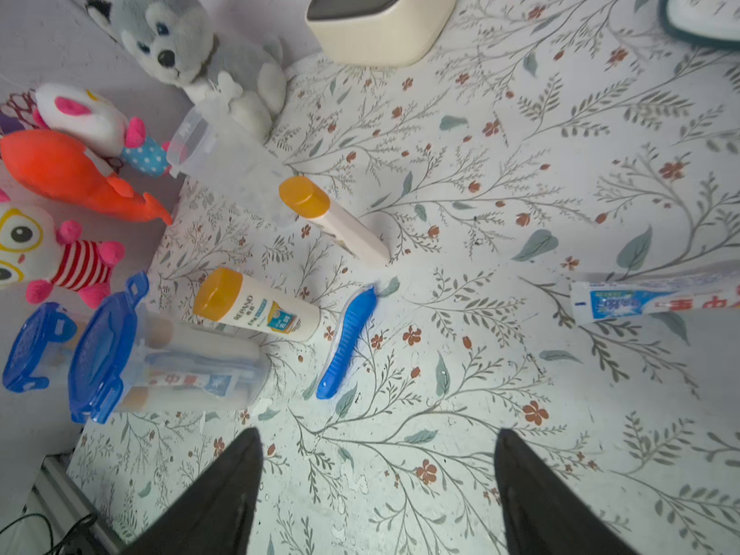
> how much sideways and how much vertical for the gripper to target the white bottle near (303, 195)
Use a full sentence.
56 millimetres to the left and 34 millimetres up should do it.
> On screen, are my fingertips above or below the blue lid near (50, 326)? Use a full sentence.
In the image, the fingertips are below the blue lid near (50, 326).
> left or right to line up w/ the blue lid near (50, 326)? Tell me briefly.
The answer is left.
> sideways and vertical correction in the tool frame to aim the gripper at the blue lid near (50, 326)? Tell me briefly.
Go 360 millimetres to the left and 113 millimetres down.
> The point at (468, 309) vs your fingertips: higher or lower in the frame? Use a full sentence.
The point at (468, 309) is higher in the frame.
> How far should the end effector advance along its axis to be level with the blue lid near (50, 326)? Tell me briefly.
Roughly 211 millimetres ahead of the tips.
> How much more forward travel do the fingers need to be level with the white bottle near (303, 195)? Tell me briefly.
The white bottle near (303, 195) is 159 millimetres ahead.
